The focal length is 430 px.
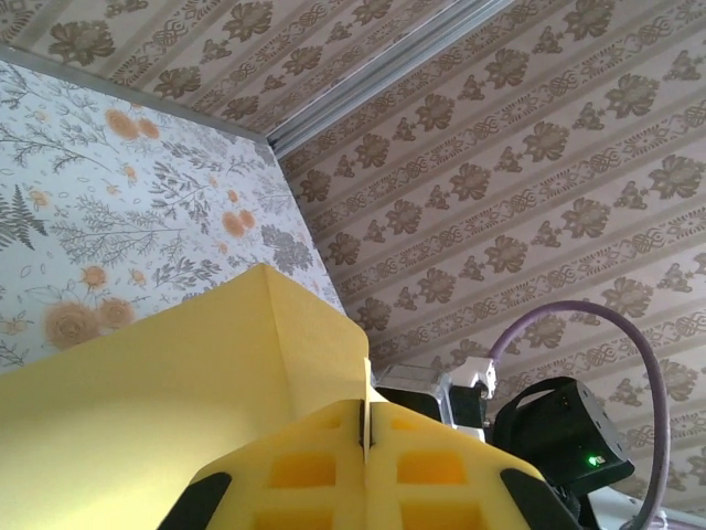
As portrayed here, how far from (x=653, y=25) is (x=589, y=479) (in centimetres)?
68.5

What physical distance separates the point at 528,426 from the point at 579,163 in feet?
1.774

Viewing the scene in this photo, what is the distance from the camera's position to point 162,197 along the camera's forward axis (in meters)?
0.509

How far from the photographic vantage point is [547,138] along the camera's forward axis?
70.4cm

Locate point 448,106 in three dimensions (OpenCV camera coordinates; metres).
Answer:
(0.163, -0.282, 0.761)

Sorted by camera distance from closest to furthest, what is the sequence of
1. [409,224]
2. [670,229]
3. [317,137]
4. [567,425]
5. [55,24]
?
[567,425], [55,24], [670,229], [409,224], [317,137]

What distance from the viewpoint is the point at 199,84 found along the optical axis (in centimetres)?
62.6

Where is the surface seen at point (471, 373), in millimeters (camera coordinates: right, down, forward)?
(66, 62, 248)

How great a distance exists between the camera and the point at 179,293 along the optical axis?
1.529ft

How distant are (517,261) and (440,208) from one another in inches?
6.41

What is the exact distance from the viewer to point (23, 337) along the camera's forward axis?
31.7 cm

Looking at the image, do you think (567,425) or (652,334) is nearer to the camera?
(567,425)

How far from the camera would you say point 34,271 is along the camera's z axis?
0.344 m

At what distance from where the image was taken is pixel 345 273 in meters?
0.857

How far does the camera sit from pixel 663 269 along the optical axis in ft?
2.159

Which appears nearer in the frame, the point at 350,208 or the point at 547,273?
the point at 547,273

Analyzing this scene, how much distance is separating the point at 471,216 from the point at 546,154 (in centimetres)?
15.7
